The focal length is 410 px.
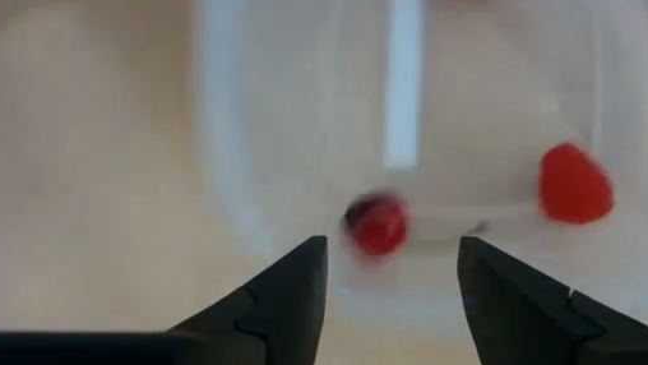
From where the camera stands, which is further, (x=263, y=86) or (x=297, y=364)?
(x=263, y=86)

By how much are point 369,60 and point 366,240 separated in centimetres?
7.0

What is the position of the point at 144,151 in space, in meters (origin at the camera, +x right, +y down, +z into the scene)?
(-0.075, -0.013, 0.179)

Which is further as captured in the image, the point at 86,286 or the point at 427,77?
the point at 86,286

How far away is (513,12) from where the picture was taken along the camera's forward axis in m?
0.152

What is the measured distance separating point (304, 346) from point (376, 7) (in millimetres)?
132

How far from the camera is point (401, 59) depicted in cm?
15.8

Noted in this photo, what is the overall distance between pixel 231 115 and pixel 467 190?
9.9cm

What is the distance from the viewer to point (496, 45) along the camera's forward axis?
0.152 meters

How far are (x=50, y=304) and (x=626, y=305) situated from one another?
22.8 centimetres

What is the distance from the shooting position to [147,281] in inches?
6.89

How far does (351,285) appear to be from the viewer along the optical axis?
160 millimetres

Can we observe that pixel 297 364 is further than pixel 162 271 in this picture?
No

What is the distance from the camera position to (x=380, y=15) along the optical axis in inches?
6.33

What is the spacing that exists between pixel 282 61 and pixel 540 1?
10.3 centimetres

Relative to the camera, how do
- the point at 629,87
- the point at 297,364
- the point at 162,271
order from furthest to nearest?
the point at 162,271 → the point at 629,87 → the point at 297,364

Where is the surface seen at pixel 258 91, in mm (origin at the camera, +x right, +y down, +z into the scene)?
(-27, -37, 172)

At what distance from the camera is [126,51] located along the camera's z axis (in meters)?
0.184

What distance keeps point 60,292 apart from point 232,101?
0.108 meters

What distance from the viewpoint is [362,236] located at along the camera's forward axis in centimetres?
15.2

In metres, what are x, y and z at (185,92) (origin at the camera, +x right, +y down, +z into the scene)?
(-0.058, -0.038, 0.178)

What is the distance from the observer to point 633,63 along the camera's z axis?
144mm

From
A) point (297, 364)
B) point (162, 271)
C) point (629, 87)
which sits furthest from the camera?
point (162, 271)
